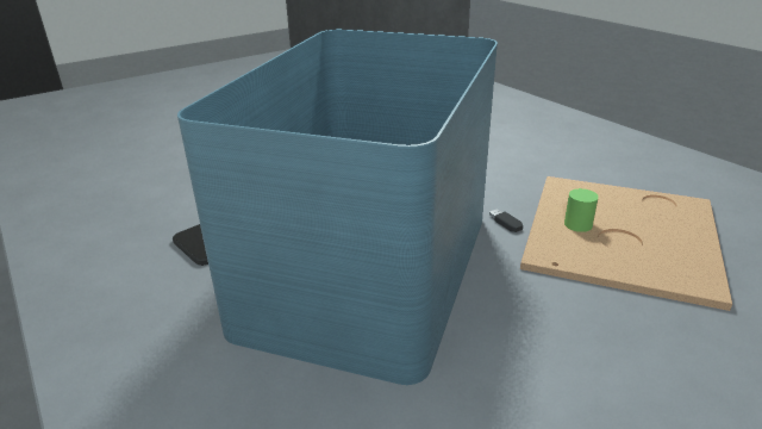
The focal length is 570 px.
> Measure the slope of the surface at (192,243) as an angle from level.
1 deg
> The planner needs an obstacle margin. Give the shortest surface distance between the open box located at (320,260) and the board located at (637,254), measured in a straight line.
2.1 inches
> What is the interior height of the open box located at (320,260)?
8.0 inches
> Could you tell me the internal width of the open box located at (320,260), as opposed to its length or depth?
7.3 inches
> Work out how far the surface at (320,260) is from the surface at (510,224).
11.6 inches
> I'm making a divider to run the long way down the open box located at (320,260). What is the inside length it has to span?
11.0 inches
